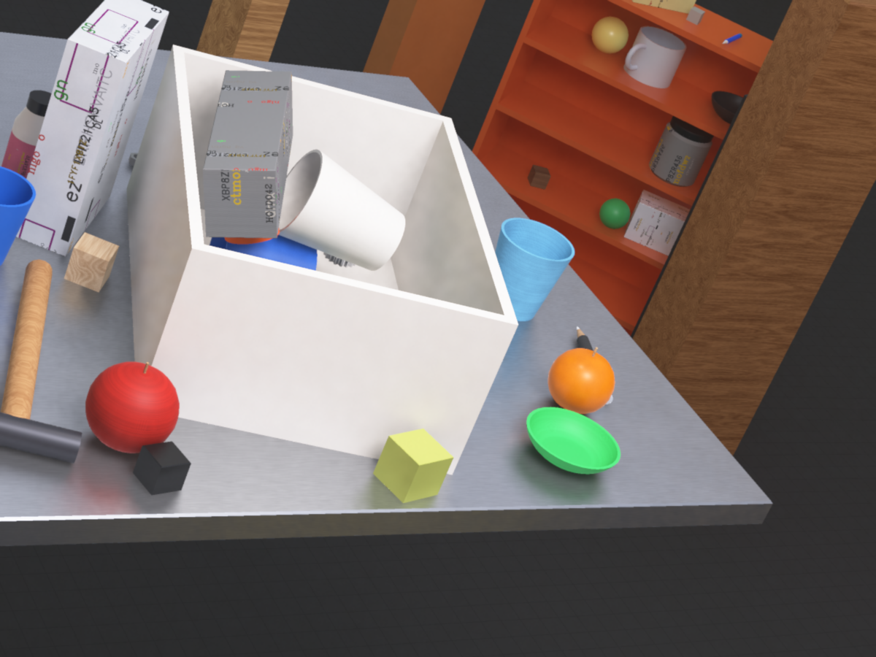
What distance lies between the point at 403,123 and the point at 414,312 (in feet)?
1.285

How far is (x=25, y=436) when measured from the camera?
1758 mm

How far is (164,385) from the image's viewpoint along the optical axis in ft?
5.915

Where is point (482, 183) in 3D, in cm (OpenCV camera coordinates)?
(5.2, -17.2, 253.6)

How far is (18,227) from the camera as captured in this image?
1.980 meters

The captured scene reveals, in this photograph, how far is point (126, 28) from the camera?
6.623 ft

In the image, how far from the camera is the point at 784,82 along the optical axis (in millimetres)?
3482

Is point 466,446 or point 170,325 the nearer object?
point 170,325

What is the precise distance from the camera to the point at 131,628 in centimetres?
298.8

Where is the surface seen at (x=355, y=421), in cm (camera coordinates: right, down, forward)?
(-7.4, 8.4, 192.7)

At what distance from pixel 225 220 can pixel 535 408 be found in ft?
1.258

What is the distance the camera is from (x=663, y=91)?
151.61 inches

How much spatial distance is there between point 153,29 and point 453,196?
1.103 ft

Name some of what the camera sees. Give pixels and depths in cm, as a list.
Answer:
- hammer (25, 377): 182.0 cm
- cup (338, 214): 203.8 cm

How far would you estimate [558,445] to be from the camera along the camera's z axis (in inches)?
81.87

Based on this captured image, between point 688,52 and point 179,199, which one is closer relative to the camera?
point 179,199

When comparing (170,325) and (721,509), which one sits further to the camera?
(721,509)

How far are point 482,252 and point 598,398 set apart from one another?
0.222 metres
